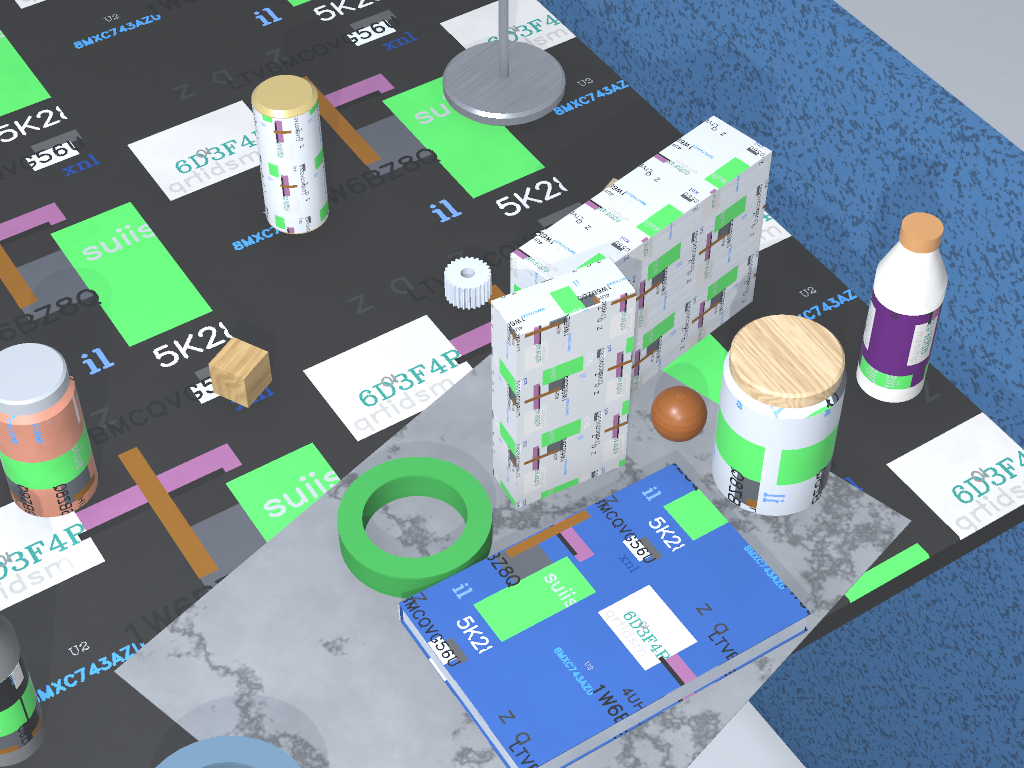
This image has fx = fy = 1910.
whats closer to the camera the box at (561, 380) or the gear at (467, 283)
The box, by the look of it.
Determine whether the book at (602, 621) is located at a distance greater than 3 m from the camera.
No.
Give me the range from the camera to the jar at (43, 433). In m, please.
The jar at (43, 433) sits about 1.33 m away.
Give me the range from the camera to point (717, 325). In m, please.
1.53 m.
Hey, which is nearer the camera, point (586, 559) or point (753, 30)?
That's point (586, 559).
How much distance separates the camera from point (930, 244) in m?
1.37 m or so.
